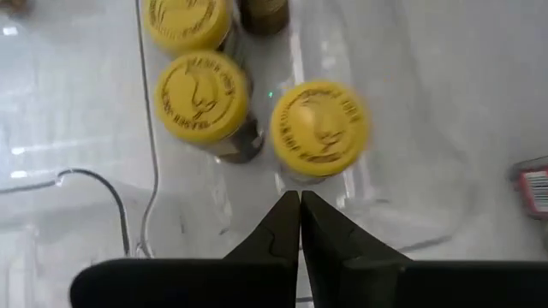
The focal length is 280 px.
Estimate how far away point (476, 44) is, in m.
0.254
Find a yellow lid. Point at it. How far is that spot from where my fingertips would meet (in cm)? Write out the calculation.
Where the fingertips would meet: pixel (301, 204), depth ≈ 11.0 cm
Yellow lid: pixel (320, 121), depth ≈ 13.1 cm
Ahead = object depth − fingertip depth = 13.1 − 11.0 = 2.1 cm
Right of the fingertips ≈ 1.1 cm
Down from the fingertips ≈ -3.6 cm
Total distance = √(ahead² + right² + down²) = √(2.1² + 1.1² + (-3.6)²) = 4.3 cm
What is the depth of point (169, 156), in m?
0.254
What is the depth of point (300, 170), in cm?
12.9
